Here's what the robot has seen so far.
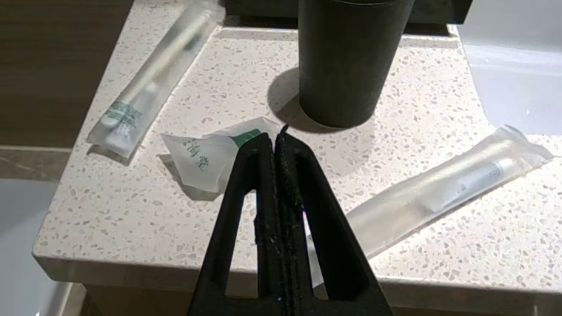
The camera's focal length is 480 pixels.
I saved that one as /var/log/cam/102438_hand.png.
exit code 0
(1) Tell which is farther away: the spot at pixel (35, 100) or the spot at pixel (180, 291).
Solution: the spot at pixel (35, 100)
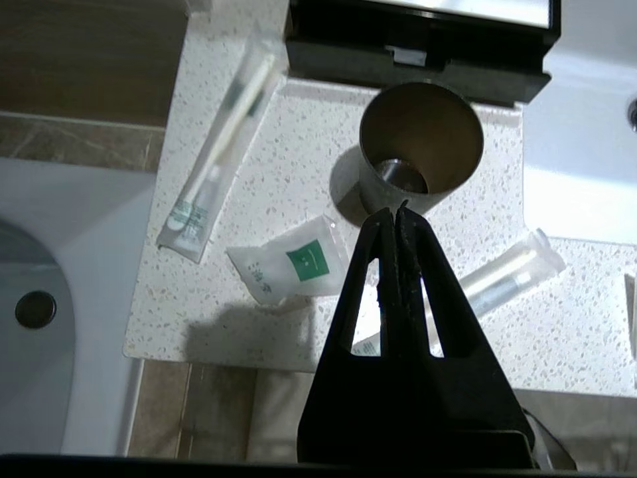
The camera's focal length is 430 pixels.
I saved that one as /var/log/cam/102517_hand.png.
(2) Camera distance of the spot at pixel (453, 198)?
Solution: 364 mm
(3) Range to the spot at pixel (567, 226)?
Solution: 492 mm
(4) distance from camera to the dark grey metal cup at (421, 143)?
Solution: 332 mm
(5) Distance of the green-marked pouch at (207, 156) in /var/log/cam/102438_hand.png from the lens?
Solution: 310 mm
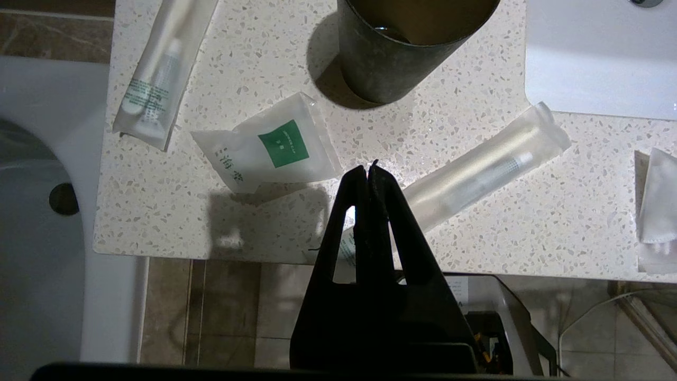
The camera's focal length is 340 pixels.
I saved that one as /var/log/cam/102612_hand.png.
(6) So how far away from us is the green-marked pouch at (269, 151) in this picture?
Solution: 222 mm
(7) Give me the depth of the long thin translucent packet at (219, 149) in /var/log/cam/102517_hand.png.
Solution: 362 mm
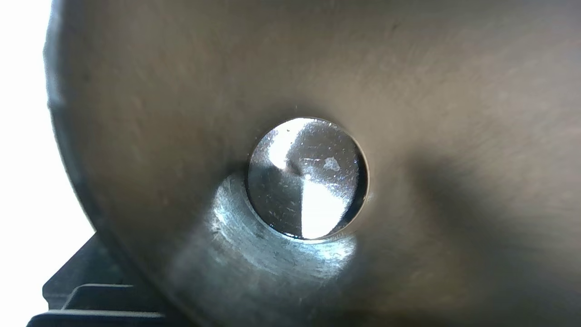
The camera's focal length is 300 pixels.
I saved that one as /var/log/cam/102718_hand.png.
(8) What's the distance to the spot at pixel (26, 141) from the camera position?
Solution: 135 mm
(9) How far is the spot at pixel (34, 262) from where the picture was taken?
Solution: 126 mm
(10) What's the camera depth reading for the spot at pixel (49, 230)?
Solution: 129 mm
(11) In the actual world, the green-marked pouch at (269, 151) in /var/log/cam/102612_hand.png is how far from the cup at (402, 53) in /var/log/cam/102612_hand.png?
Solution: 105 mm
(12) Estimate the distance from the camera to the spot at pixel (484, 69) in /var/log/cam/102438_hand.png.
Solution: 652 mm
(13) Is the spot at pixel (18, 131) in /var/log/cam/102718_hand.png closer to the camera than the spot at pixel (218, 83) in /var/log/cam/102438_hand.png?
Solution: yes
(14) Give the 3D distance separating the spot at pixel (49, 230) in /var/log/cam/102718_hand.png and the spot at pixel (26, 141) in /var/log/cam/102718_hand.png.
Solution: 43 mm
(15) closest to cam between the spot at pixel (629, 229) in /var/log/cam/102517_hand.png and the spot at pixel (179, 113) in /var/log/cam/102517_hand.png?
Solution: the spot at pixel (179, 113) in /var/log/cam/102517_hand.png
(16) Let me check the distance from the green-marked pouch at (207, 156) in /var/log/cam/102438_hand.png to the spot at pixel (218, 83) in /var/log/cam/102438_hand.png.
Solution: 113 mm
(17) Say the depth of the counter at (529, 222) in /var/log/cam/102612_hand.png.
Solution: 262 mm
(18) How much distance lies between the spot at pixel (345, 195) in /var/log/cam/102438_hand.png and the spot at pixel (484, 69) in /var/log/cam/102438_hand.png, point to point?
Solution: 410 mm
